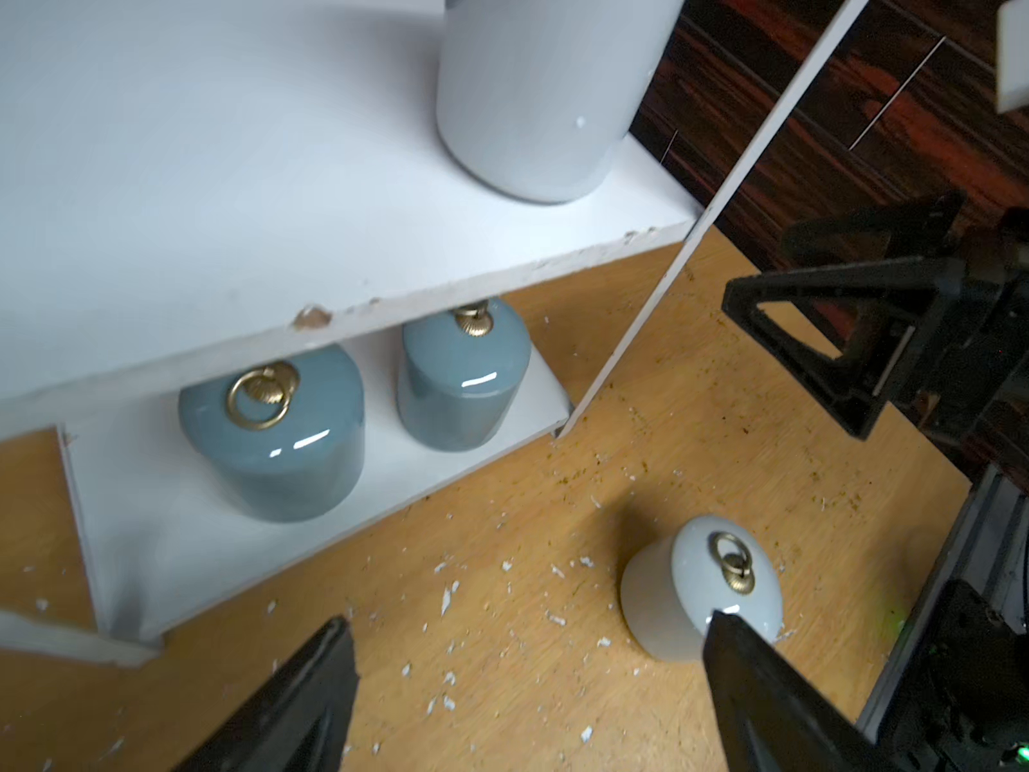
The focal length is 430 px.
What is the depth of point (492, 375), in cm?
23.4
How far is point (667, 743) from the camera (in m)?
0.28
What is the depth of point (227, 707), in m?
0.22
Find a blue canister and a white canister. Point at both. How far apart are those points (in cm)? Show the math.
Blue canister: at (271, 422), depth ≈ 18.1 cm
White canister: at (545, 65), depth ≈ 13.2 cm
Offset across the image ≈ 15.4 cm
Depth offset = 18.1 - 13.2 = 4.9 cm
Straight-line distance = √(offset across the image² + depth offset²) = √(15.4² + 4.9²) = 16.2 cm
